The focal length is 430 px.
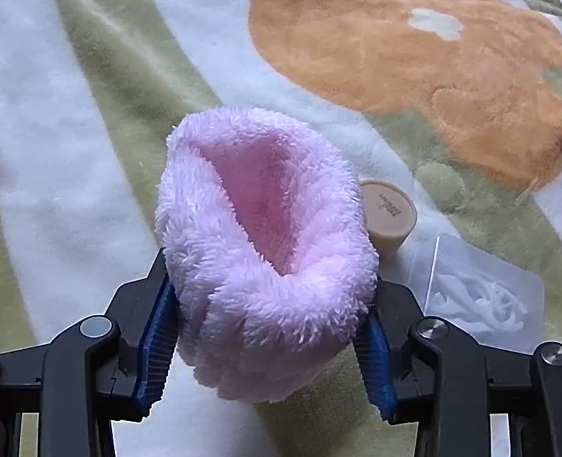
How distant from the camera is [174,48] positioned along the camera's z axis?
0.25 meters

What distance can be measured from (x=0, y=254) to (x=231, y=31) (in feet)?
0.67

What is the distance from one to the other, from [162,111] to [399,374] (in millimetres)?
189

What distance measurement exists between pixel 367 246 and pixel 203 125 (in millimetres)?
51

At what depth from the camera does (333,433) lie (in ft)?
0.55

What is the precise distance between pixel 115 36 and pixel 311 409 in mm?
236

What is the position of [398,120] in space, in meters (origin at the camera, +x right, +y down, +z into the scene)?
(0.071, -0.063, 0.245)

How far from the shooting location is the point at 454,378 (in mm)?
70

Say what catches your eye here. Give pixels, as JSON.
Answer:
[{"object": "pink fluffy band", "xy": [266, 251]}]

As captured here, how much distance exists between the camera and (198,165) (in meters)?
0.10

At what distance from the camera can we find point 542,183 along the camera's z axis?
24.7 centimetres

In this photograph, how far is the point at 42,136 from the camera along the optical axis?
197 mm

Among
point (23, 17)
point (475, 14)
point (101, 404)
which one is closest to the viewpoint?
point (101, 404)

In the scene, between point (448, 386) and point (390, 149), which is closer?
point (448, 386)

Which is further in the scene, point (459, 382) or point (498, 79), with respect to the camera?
point (498, 79)

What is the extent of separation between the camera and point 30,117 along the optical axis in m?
0.20

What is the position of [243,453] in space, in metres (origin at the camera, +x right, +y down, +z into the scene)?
(-0.013, 0.091, 0.154)

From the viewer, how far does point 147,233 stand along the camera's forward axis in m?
0.19
